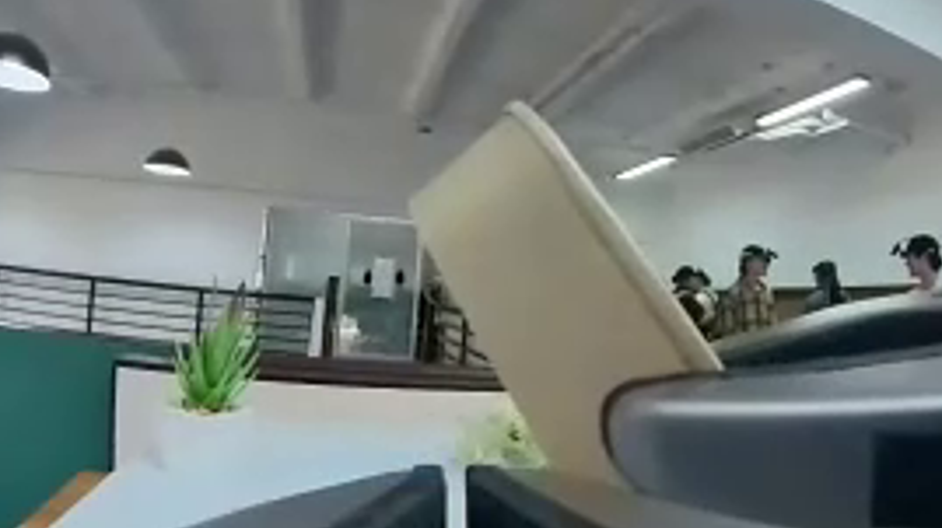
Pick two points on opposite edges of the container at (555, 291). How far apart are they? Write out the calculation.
Real span ≈ 4.4 cm
Edge pixels: (484, 344), (631, 242)
Apparent span = sqrt((631 - 484)^2 + (344 - 242)^2) = 179 px
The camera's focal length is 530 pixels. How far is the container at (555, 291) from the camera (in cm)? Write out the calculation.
Distance from the camera = focal length * real span / apparent span = 530 * 4.4 / 179 = 13.0 cm
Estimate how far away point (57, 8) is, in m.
3.641
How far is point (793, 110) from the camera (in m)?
3.806
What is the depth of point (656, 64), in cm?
414.6
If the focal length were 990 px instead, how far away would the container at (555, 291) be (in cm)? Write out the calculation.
Distance from the camera = focal length * real span / apparent span = 990 * 4.4 / 179 = 24.3 cm
